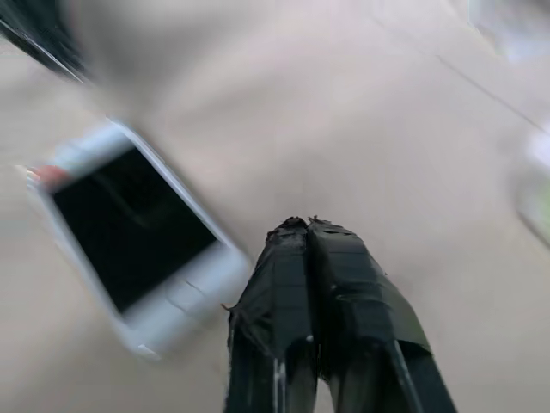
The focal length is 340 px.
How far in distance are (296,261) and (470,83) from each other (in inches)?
8.11

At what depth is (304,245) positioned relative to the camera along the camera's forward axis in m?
0.078

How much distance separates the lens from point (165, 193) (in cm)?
17.1

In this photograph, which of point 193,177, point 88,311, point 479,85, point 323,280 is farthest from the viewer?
point 479,85

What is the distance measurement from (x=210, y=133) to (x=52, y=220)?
92 mm

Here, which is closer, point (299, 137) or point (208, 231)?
point (208, 231)

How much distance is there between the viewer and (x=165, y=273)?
150 mm

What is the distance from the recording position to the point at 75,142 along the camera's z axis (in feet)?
0.619

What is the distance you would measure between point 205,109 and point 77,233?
0.322 feet

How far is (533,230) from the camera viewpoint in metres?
0.158

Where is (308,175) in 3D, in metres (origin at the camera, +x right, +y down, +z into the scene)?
(0.020, -0.016, 0.179)

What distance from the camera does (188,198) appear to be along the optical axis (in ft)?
0.560

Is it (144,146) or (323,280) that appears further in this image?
(144,146)

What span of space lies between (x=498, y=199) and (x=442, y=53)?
11.6cm

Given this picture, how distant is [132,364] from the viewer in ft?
0.434

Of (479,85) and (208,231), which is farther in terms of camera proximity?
(479,85)

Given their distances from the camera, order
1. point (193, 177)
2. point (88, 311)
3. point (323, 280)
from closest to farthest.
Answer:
point (323, 280)
point (88, 311)
point (193, 177)

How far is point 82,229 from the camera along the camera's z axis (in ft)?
0.527

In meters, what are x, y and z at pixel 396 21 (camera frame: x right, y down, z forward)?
(0.092, -0.134, 0.244)

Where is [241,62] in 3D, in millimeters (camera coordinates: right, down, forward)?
(-19, -94, 222)

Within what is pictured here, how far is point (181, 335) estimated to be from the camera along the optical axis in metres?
0.137

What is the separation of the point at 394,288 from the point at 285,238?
2.6 cm

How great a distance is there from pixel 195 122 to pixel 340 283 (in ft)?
0.520
